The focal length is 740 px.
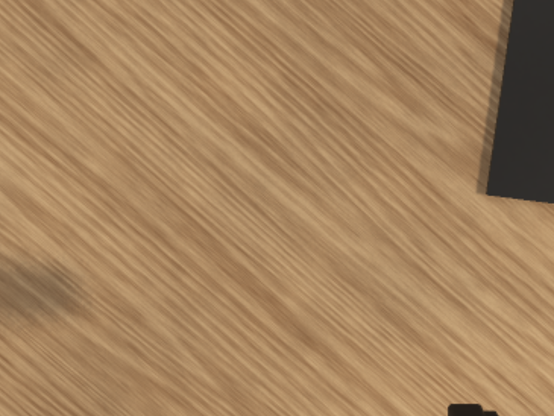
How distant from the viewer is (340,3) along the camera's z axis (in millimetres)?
232

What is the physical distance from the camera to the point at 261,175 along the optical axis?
0.793 feet

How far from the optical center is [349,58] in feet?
0.77

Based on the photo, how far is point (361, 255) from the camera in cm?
24.1

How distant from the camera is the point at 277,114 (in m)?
0.24

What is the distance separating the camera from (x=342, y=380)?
247mm

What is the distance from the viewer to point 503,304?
0.24 m

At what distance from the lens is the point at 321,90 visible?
23.6 cm

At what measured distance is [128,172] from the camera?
0.25 m
